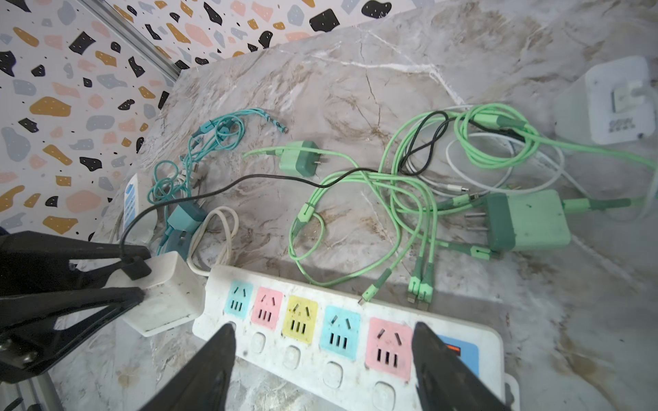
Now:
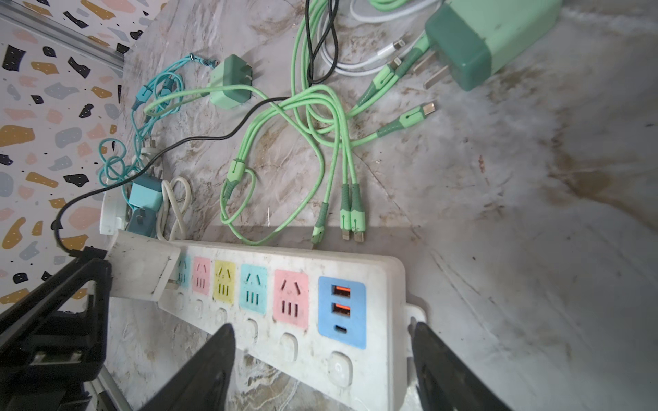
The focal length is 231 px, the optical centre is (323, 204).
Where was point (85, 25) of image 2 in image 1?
[159, 38]
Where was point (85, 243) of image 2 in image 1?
[72, 227]
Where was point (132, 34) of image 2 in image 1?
[197, 59]
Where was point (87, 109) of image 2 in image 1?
[128, 103]
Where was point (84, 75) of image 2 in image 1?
[138, 74]
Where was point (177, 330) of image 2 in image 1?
[171, 361]
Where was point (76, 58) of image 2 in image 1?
[136, 59]
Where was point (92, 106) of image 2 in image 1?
[133, 102]
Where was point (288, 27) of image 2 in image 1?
[362, 138]
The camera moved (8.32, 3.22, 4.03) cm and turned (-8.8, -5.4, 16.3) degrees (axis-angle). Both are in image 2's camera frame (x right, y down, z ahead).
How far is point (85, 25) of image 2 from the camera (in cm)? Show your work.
Same point in image 1: (159, 38)
Lens distortion: small, but non-square pixels can throw off triangulation
Depth: about 55.5 cm
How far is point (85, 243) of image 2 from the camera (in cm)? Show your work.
Same point in image 1: (72, 227)
Lens distortion: small
Without the rotation = (72, 227) rotated by (8.8, 5.4, -16.3) degrees = (130, 251)
Disparity in x = 130 - 85 = 45 px
Pixels from centre = 130 - 323 = -193 px
Depth = (focal length * move right - pixels from centre * move ahead) / disparity = (231 * 8.32 - (-193) * 4.03) / 45 = (1921.92 - (-777.79)) / 45 = 2699.71 / 45 = 60.0 cm
